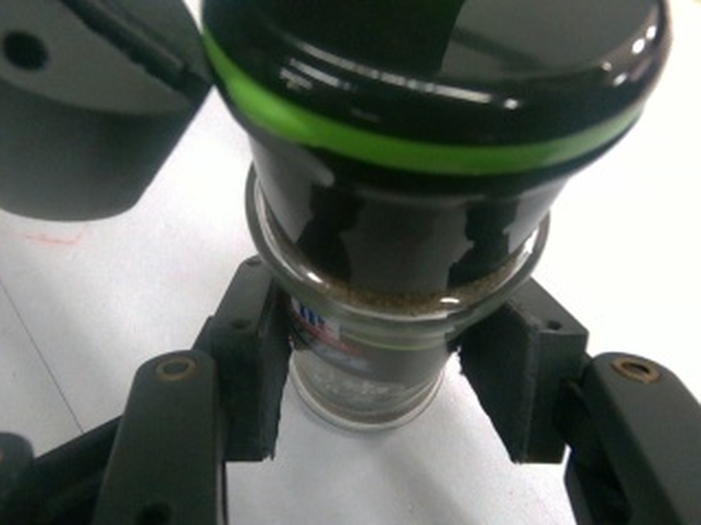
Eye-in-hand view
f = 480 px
> Please tell me the depth of the spice jar at [366, 362] as seen from the camera. [millimetres] Answer in JSON.
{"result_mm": 68}
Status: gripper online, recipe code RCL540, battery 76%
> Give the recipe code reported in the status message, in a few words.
RCL540
> Depth to the point at [550, 392], please. [millimetres] Answer in JSON.
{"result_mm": 70}
> What's the depth of the point at [607, 381] in this frame, in millimetres? Answer in JSON.
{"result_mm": 61}
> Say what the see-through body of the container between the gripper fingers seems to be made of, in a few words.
clear glass
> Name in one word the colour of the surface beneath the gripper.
white
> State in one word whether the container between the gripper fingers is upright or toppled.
upright
> From the point at [607, 381], how far is the spice jar at [366, 362], in millimetres? Answer in JSON.
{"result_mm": 31}
